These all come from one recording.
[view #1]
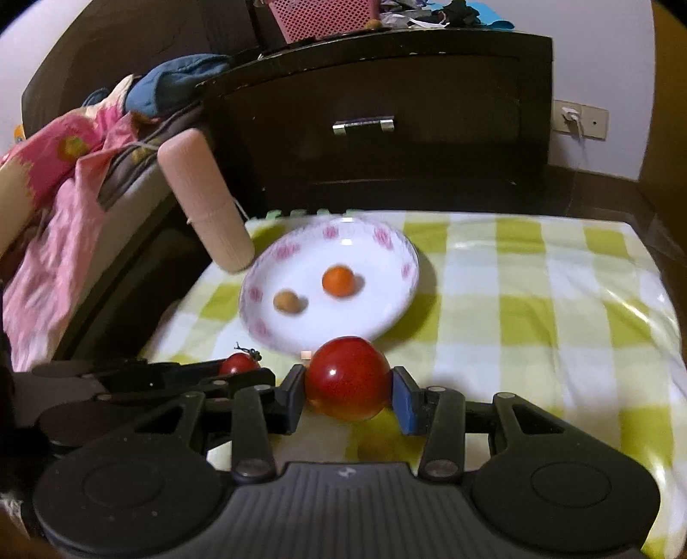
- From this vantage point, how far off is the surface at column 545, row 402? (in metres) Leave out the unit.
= 0.207
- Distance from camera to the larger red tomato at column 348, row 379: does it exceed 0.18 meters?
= Nope.
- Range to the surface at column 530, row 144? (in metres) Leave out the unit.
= 0.365
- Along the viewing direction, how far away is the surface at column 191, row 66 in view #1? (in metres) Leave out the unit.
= 0.429
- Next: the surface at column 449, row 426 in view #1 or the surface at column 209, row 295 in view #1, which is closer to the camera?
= surface at column 449, row 426 in view #1
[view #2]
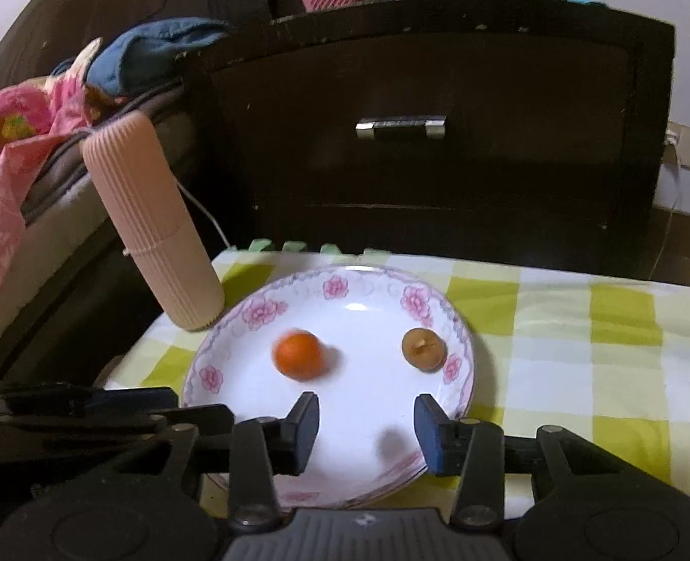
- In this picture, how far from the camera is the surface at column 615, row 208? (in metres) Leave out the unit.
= 0.316
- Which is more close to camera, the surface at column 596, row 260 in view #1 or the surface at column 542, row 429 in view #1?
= surface at column 542, row 429 in view #1
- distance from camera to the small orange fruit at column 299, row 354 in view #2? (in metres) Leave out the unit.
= 0.234
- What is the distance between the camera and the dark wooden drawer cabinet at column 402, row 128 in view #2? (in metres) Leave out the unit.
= 0.351
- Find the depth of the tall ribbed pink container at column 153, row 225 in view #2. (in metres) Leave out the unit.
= 0.258
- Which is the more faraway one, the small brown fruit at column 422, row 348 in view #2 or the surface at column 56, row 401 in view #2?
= small brown fruit at column 422, row 348 in view #2
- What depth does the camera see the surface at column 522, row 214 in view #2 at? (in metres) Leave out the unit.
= 0.368
